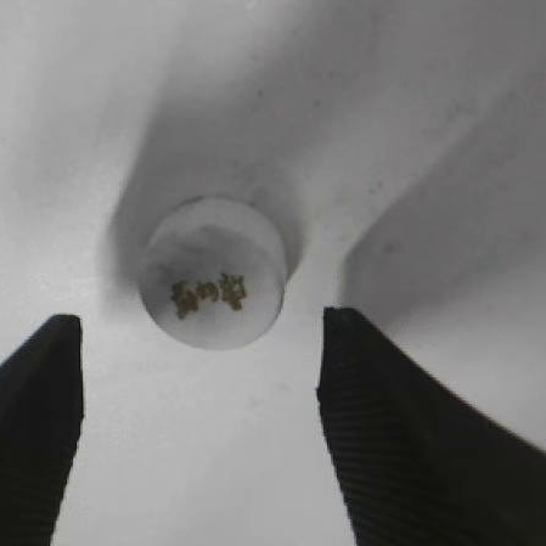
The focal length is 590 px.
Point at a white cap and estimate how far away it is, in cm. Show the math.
Position in the image: (213, 274)
Opposite edges: (200, 348), (225, 199)
Size in pixels = sqrt((225 - 200)^2 + (348 - 199)^2) = 151 px
True size ≈ 2.9 cm
Depth = focal length * true size / size in pixels = 590 * 2.9 / 151 = 11.3 cm
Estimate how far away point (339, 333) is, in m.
0.106
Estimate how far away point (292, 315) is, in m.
0.121
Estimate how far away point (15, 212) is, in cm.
12.2
